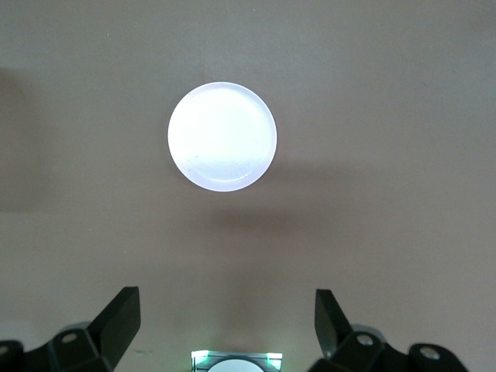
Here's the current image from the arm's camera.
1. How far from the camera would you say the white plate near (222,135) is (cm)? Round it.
52
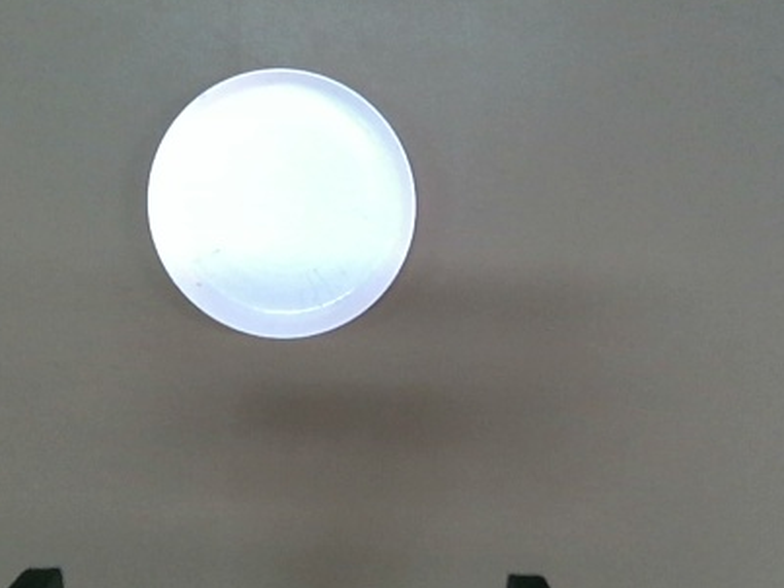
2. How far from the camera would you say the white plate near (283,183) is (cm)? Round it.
53
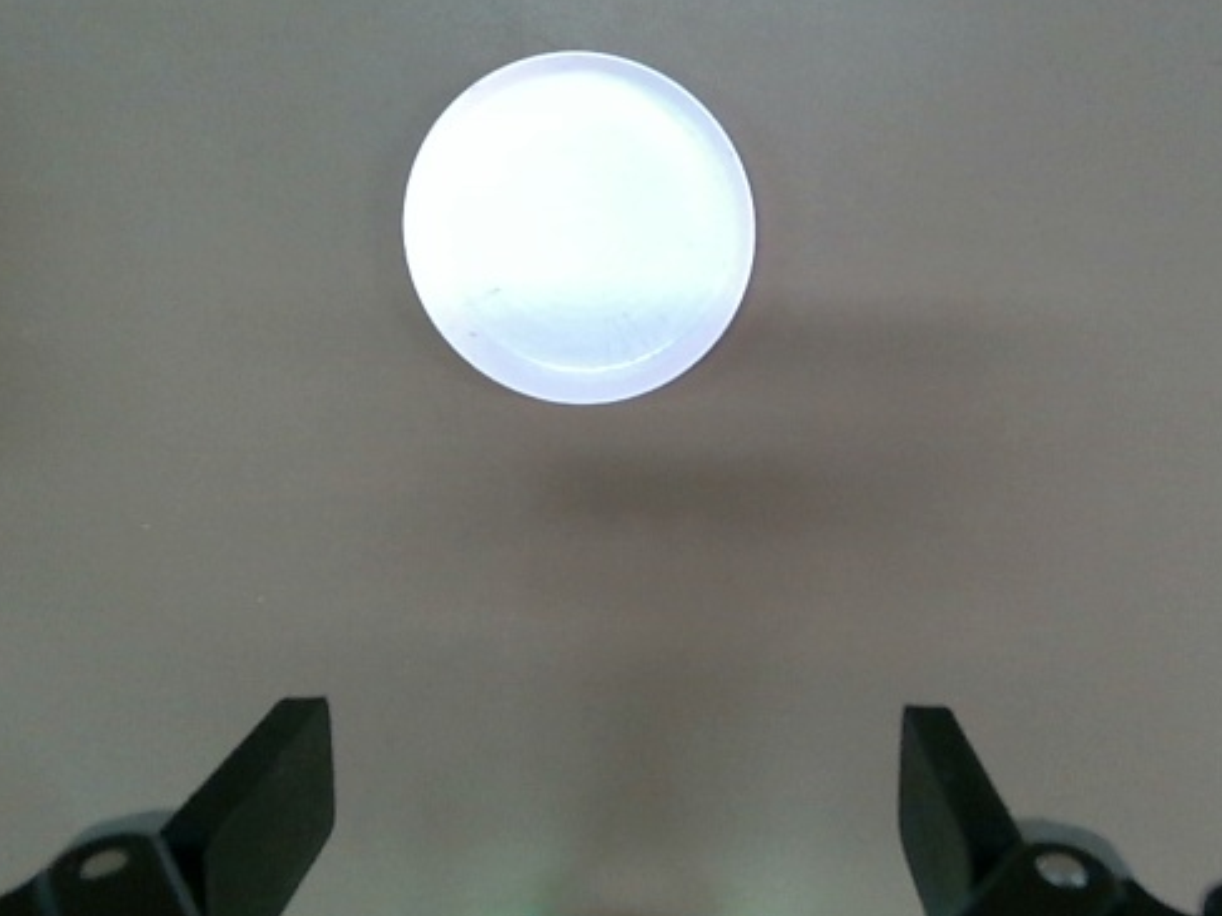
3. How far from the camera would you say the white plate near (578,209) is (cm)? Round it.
52
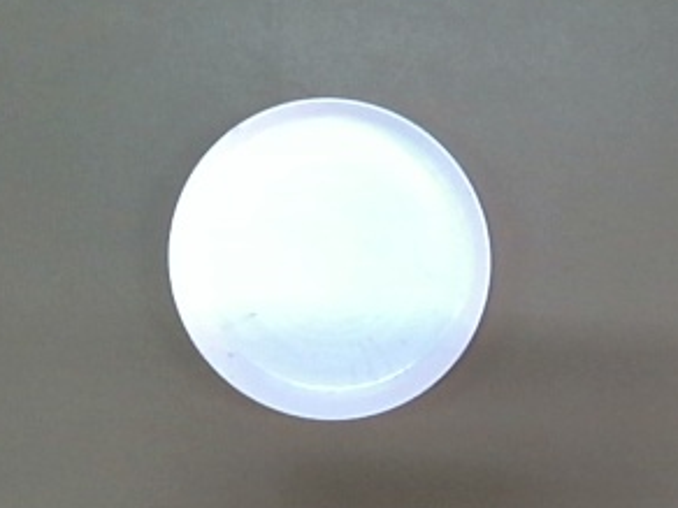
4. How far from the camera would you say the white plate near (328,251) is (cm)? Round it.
53
